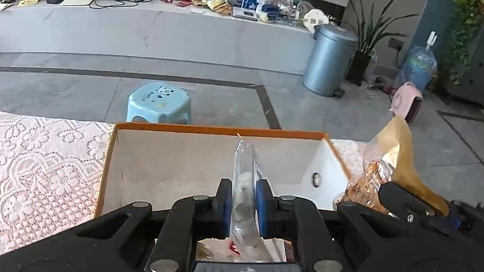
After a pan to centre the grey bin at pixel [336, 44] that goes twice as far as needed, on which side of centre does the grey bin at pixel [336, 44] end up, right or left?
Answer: left
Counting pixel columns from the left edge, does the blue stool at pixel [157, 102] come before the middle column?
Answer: yes
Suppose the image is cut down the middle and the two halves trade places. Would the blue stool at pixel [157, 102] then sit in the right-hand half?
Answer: yes
